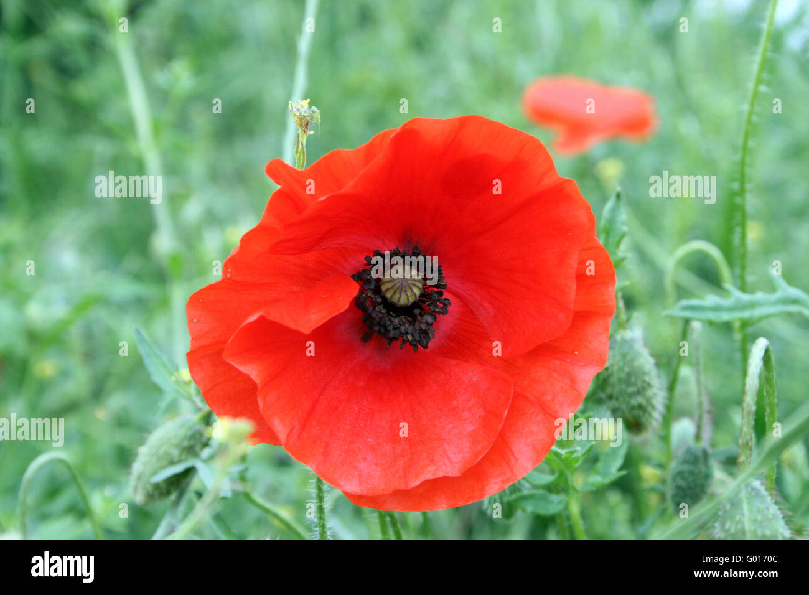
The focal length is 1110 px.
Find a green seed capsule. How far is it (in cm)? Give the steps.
Position in the image: (631, 383)
Edges: (621, 330), (641, 433)
Apparent size = √((641 − 621)² + (433 − 330)²) = 105 px
Real size ≈ 2.0 cm
Distance from the camera = focal length × real size / apparent size = 1110 × 2.0 / 105 = 21.1 cm
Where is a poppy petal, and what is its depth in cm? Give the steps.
Position in the image: (466, 220)
Edges: (355, 182), (575, 261)
Apparent size = √((575 − 355)² + (261 − 182)²) = 234 px
Real size ≈ 4.0 cm
Distance from the camera = focal length × real size / apparent size = 1110 × 4.0 / 234 = 19.0 cm
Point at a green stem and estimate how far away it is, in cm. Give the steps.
Position in the image: (156, 170)
Edges: (117, 17), (183, 362)
Apparent size = √((183 − 117)² + (362 − 17)²) = 351 px
Real size ≈ 9.4 cm
Distance from the camera = focal length × real size / apparent size = 1110 × 9.4 / 351 = 29.7 cm
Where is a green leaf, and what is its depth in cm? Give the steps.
Position in the image: (613, 228)
Edges: (615, 191), (617, 268)
Apparent size = √((617 − 615)² + (268 − 191)²) = 77 px
Real size ≈ 1.4 cm
Distance from the camera = focal length × real size / apparent size = 1110 × 1.4 / 77 = 20.2 cm
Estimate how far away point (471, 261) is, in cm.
20.2
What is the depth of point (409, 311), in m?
0.21
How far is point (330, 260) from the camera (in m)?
0.20
